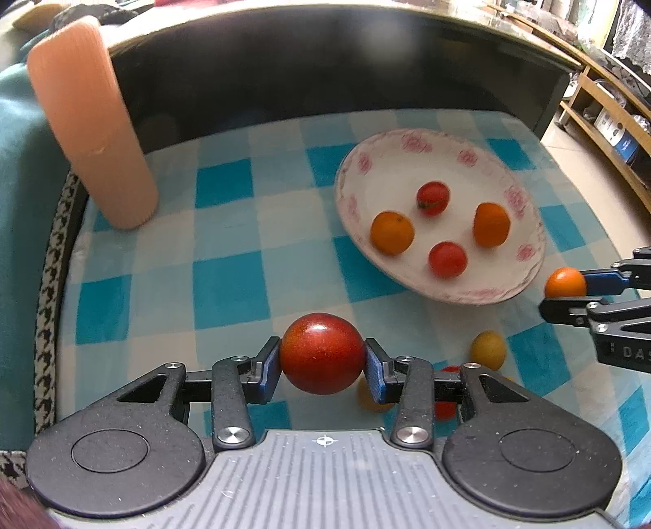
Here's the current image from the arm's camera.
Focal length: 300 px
the red tomato seen at column 322, row 352 distance from viewpoint: 12 cm
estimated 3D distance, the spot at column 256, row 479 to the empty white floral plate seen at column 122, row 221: can't see any empty white floral plate
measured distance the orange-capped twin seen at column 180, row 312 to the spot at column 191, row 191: no orange-capped twin in view
floral plate position in the image: column 427, row 149
Euclidean the blue checked cloth seen at column 228, row 285–the spot at column 447, row 294: 15 cm
